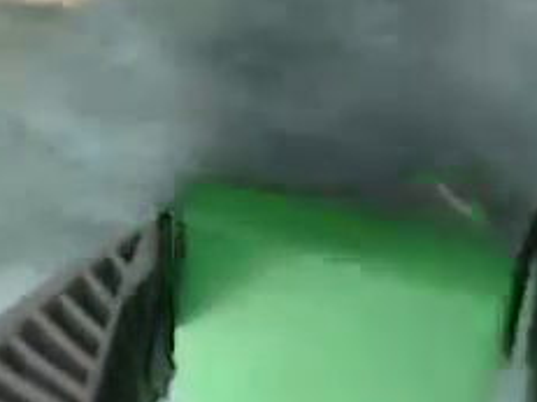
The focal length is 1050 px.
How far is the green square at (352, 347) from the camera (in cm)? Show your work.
Real size ≈ 3.7 cm
Edge pixels: (178, 331), (504, 361)
Size in the image = √((504 − 178)² + (361 − 331)²) = 327 px
Depth = focal length × real size / size in the image = 1050 × 3.7 / 327 = 11.9 cm
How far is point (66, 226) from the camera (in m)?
0.12
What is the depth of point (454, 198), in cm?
12.6
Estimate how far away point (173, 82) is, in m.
0.11
